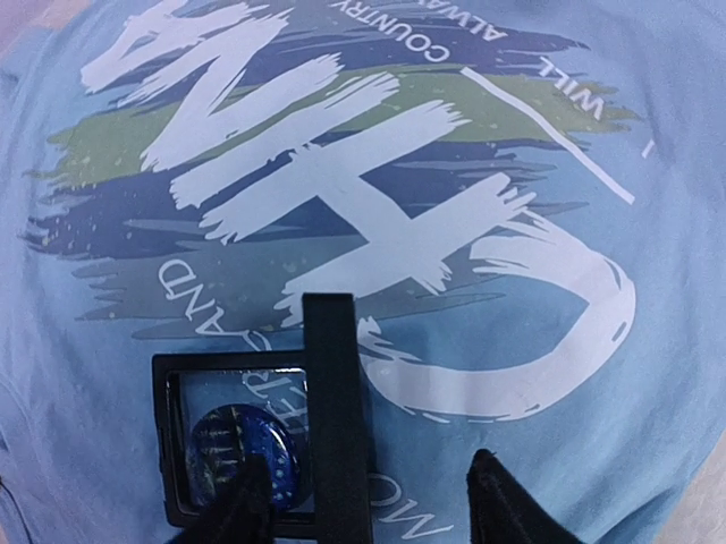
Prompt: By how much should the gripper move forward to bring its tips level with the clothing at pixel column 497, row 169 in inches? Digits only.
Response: 3.6

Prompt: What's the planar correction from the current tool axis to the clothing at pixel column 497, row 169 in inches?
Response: 2.1 to the right and 2.3 up

